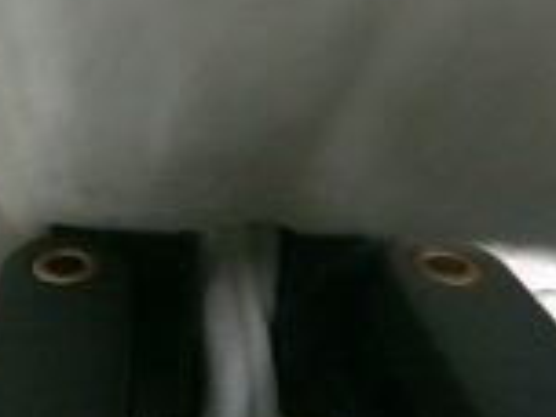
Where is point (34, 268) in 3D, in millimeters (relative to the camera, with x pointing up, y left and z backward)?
(-6, 23, -73)

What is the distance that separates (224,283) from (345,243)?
17 millimetres

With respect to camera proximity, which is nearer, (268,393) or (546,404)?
(546,404)

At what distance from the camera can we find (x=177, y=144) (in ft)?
0.316

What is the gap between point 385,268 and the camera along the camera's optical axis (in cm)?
7.8

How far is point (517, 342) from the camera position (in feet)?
0.223

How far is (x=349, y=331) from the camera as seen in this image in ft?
0.277

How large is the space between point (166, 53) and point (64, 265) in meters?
0.030

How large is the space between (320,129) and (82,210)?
0.104 feet

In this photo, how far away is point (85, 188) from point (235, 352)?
28 millimetres

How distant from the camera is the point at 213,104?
94mm

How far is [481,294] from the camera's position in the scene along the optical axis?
7.4cm

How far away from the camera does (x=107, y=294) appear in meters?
0.071

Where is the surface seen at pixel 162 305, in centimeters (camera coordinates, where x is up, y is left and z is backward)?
(-1.0, 1.2, -8.3)

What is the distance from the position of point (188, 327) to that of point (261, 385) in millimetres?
11

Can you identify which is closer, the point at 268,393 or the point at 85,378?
the point at 85,378

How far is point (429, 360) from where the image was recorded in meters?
0.067

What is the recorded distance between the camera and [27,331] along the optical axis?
6.4 centimetres

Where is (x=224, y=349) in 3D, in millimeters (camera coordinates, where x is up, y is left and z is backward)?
(-16, 6, -91)

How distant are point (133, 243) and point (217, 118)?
0.019 m
